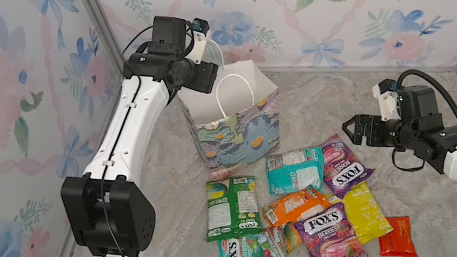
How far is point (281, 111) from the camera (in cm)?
112.1
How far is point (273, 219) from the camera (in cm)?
87.9
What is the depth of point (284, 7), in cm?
108.7
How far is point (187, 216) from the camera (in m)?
0.909
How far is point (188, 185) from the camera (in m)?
0.960
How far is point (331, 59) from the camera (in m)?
1.244
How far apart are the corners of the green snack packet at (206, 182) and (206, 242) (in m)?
0.155
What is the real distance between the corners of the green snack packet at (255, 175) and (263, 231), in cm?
14.9
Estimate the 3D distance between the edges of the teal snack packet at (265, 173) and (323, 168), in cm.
15.2
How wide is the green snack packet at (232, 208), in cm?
13.3
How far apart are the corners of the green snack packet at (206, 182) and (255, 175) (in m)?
0.131
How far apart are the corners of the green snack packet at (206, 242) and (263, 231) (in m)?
0.137
